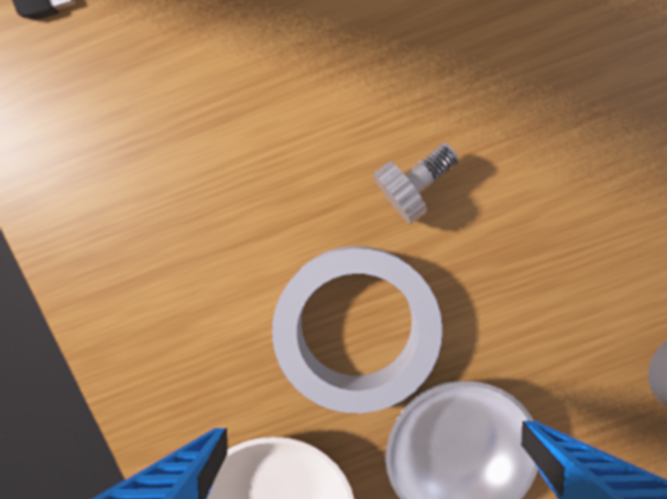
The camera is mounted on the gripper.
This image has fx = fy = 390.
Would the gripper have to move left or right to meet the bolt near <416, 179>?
The answer is right.

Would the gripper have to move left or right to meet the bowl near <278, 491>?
The answer is left.

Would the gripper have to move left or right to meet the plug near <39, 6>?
The answer is left.

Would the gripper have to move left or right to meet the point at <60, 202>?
The answer is left.

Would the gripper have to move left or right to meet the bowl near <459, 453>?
The answer is right.

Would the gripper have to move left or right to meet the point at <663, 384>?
The answer is right.

